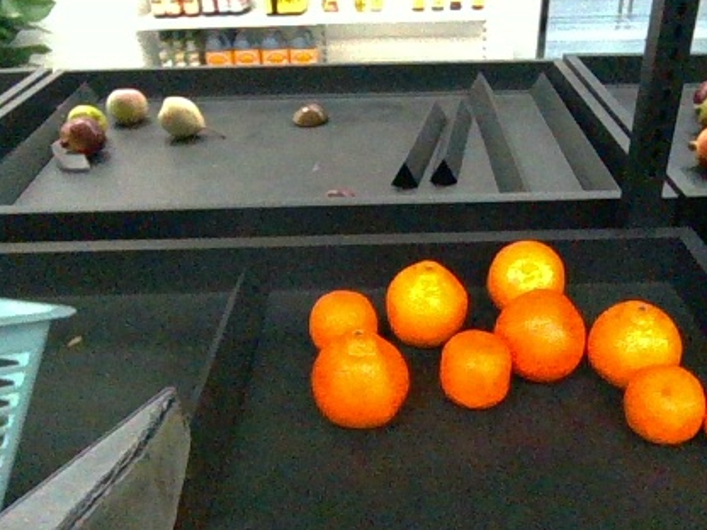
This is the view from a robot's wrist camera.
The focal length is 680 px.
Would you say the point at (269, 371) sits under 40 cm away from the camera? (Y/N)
N

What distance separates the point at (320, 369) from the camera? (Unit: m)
Somewhere near 0.676 m.

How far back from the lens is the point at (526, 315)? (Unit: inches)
The camera is 28.1 in from the point at (526, 315).

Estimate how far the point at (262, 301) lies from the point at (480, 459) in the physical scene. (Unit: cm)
About 36.2 cm, straight-line.

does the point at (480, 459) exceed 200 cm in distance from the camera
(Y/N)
N

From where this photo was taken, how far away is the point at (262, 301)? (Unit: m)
Depth: 0.877 m.

